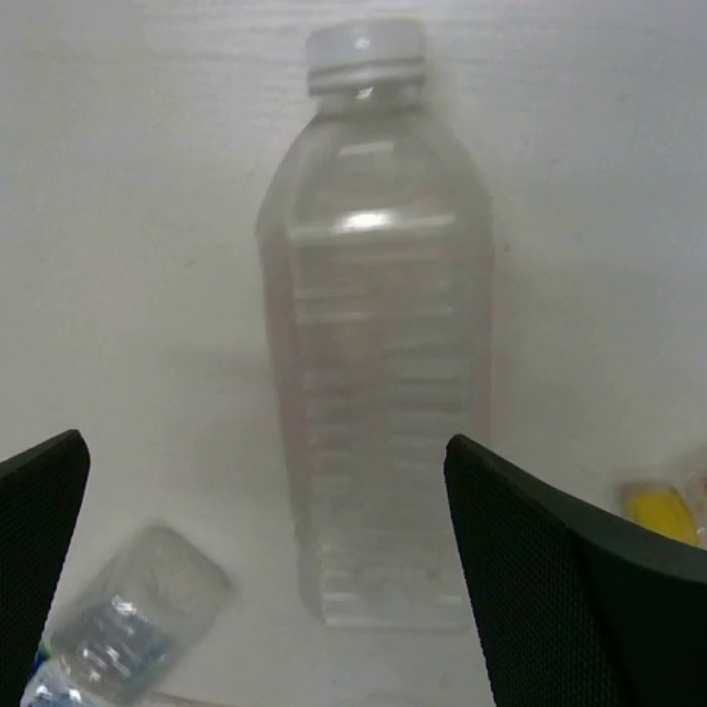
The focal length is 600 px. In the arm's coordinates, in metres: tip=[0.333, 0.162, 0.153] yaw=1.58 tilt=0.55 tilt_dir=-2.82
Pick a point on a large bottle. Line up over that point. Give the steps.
Large bottle: at (382, 338)
Going straight down, the gripper lands at: (334, 304)
Offset right in the image ≈ 0.024 m
Offset up in the image ≈ -0.015 m
Image right, in the arm's axes = (cos(yaw), sin(yaw)) = (cos(1.58), sin(1.58)) = (-0.009, 1.000)
Image up, in the arm's axes = (-sin(yaw), cos(yaw)) = (-1.000, -0.009)
Move = offset right × image right + offset up × image up = 0.024 × (-0.009, 1.000) + (-0.015) × (-1.000, -0.009) = (0.015, 0.024) m
Target = tip + move = (0.333, 0.162) + (0.015, 0.024) = (0.348, 0.186) m
Distance to move = √(0.015² + 0.024²) = 0.028 m
Lined up to begin with (within 0.02 m)? 0.028 ≥ 0.02, so no
